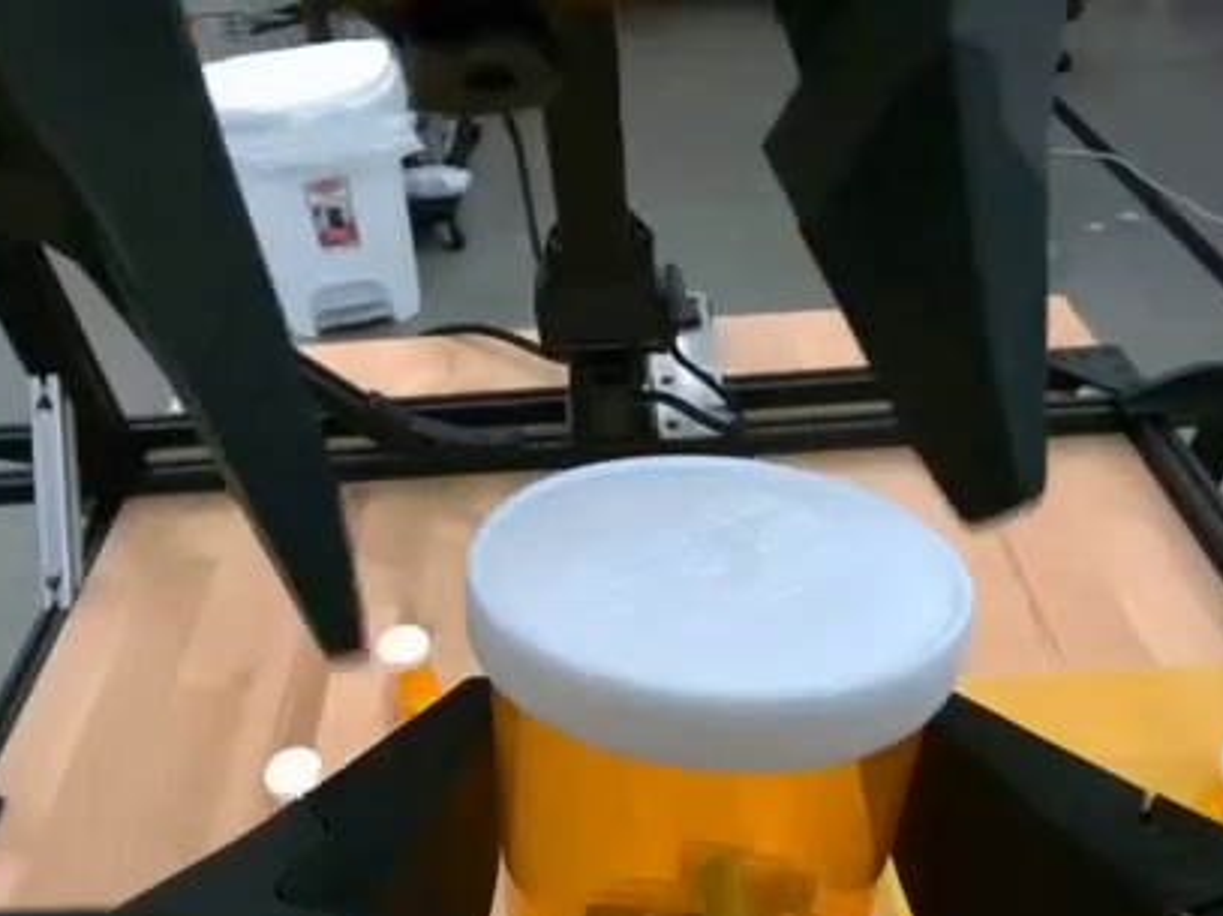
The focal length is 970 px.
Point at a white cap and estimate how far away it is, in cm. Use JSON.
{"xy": [722, 605], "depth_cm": 7.7}
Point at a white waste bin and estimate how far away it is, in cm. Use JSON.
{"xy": [317, 121], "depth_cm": 206.8}
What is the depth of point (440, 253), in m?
2.744
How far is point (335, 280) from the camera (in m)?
2.389
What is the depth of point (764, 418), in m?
0.697
